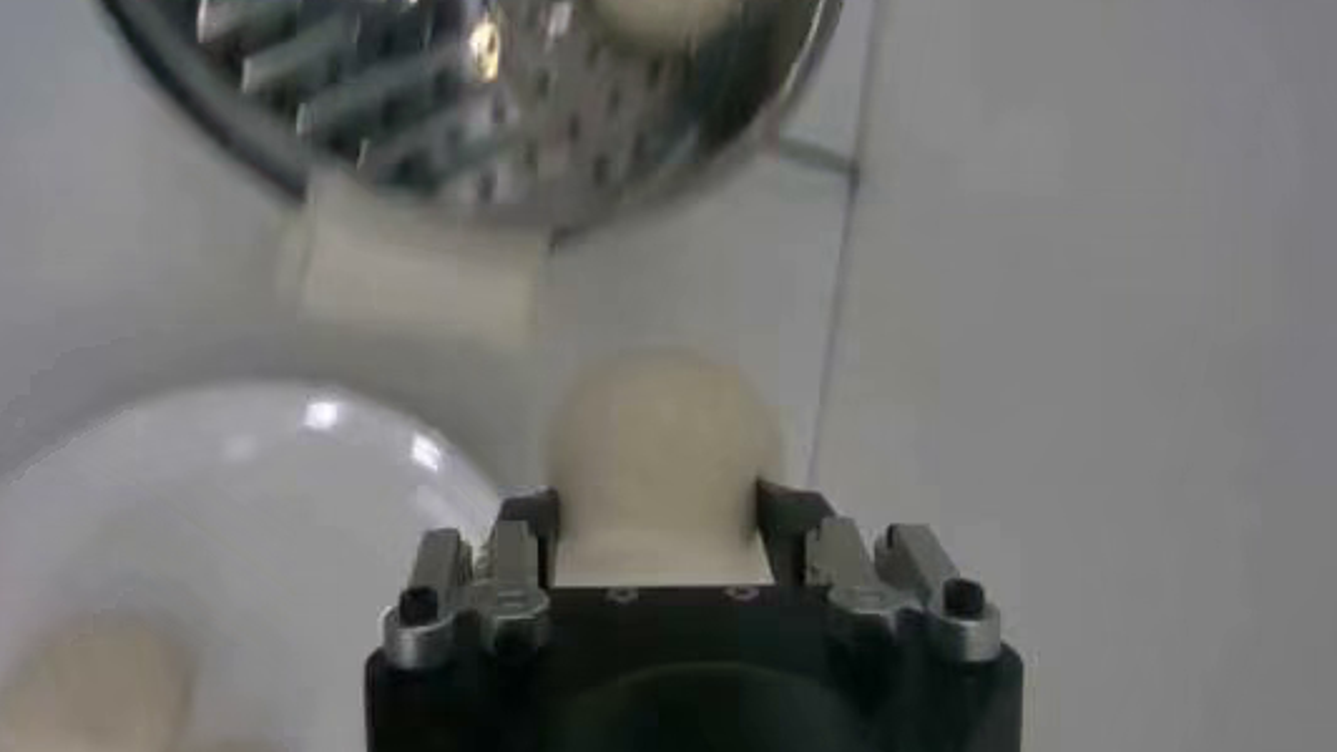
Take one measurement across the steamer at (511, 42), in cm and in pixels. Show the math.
True span ≈ 26.7 cm
Edges: (129, 42), (828, 42)
Span in pixels = 828 - 129 = 699 px
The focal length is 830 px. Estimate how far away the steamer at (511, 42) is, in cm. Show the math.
Distance from the camera = focal length × true span / span in pixels = 830 × 26.7 / 699 = 31.7 cm
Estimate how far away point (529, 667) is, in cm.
14.4
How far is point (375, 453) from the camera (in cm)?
45.4
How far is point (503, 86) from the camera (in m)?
0.350
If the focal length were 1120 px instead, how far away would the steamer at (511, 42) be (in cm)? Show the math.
Distance from the camera = focal length × true span / span in pixels = 1120 × 26.7 / 699 = 42.8 cm
